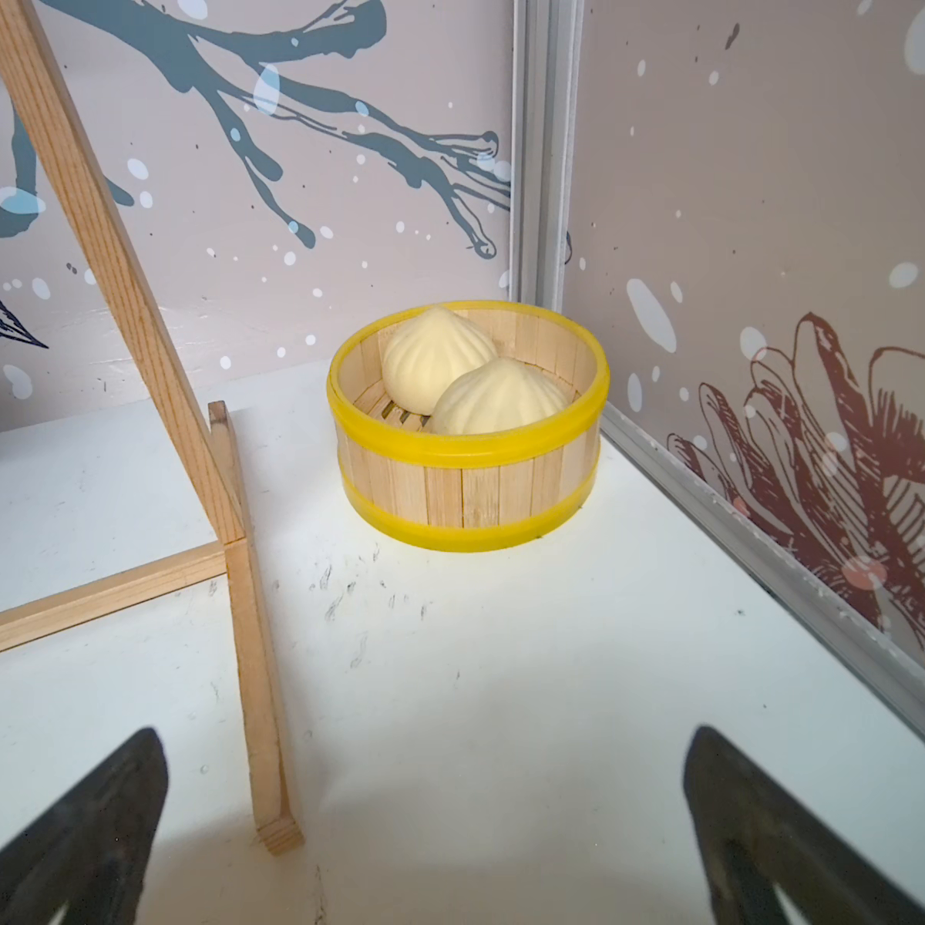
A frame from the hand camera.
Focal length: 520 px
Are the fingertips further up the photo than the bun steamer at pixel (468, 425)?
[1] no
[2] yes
1
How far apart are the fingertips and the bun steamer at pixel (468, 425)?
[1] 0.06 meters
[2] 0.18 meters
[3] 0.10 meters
2
